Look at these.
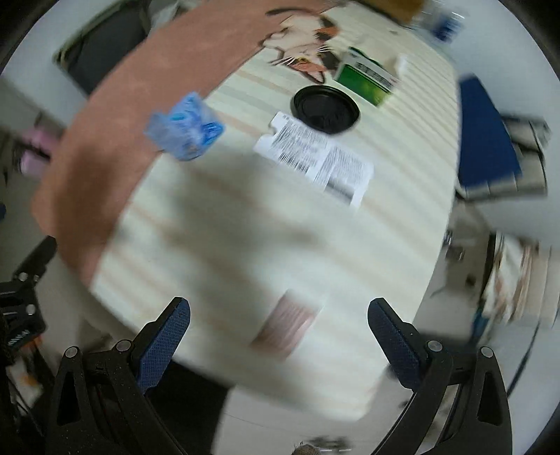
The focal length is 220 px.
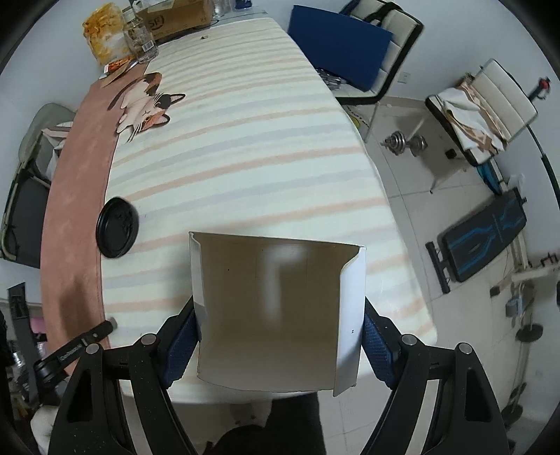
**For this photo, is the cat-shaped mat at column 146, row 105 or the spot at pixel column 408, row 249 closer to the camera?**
The cat-shaped mat at column 146, row 105

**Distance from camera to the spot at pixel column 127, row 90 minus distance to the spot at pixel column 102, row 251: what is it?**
About 118 mm

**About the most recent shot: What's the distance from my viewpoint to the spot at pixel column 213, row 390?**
About 203 mm

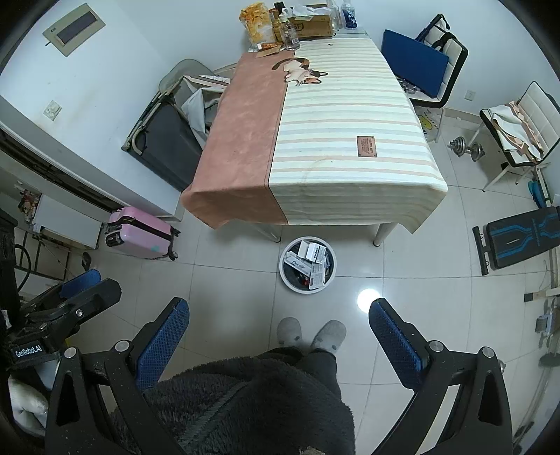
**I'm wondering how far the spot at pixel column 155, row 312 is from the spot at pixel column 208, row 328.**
About 497 mm

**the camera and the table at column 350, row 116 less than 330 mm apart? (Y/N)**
N

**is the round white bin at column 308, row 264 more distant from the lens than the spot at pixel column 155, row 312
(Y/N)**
N

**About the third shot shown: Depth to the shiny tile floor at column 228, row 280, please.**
About 1238 mm

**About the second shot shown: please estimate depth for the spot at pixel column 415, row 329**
About 215 mm

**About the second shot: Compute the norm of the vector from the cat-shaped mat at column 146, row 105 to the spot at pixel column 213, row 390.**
About 520 mm

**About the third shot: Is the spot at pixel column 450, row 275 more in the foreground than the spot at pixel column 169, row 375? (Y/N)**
Y

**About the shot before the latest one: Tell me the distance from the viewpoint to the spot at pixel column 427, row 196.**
About 1051 mm

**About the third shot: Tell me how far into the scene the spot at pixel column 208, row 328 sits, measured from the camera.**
About 1179 mm

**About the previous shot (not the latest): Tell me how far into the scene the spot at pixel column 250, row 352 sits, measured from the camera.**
About 98 mm

